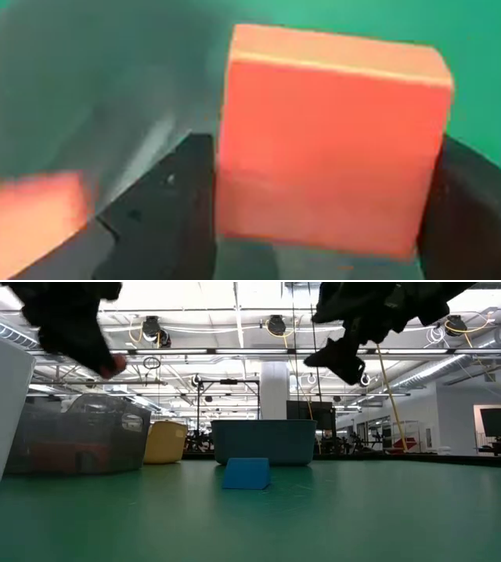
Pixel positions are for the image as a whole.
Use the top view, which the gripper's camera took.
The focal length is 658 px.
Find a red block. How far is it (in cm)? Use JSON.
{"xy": [329, 137], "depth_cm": 9.0}
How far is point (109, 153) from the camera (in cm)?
24.0
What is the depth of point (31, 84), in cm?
24.7
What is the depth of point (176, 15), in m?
0.260
